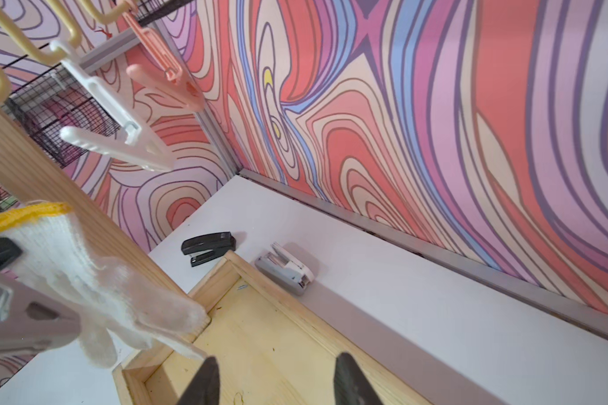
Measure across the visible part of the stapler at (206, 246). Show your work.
True size ≈ 9.7 cm
Opposite edges: (186, 254), (232, 237)
Size in the image = √((232 - 186)² + (254 - 237)²) = 49 px
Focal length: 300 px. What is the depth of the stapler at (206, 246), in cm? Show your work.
Depth = focal length × true size / size in the image = 300 × 9.7 / 49 = 59.4 cm
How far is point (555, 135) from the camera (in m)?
0.249
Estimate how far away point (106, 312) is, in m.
0.251
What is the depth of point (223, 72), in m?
0.609
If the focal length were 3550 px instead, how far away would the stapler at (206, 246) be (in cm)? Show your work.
Depth = focal length × true size / size in the image = 3550 × 9.7 / 49 = 702.8 cm
